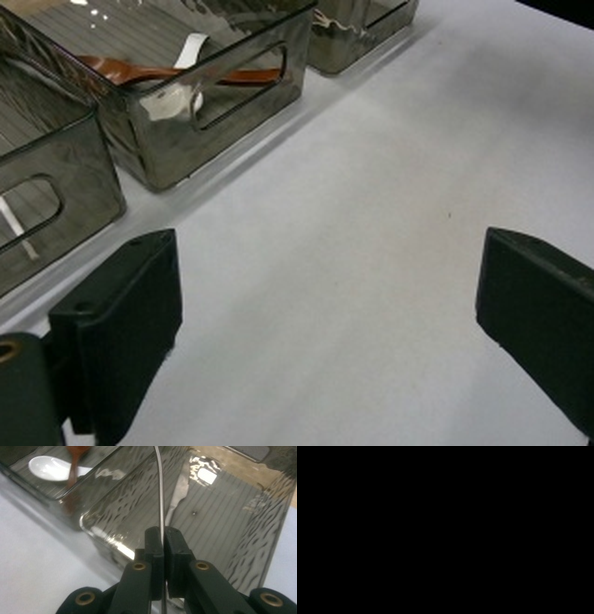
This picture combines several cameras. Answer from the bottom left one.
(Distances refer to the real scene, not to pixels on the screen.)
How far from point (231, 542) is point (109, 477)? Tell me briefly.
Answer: I get 18.5 cm.
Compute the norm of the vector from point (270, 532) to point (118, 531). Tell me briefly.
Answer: Just about 17.2 cm.
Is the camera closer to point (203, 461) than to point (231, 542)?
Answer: nope
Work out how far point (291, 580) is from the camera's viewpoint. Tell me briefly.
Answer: That's 21.5 cm.
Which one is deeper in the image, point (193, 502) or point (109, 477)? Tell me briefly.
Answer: Point (193, 502) is further.
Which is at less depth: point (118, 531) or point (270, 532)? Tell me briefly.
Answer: Going with point (270, 532).
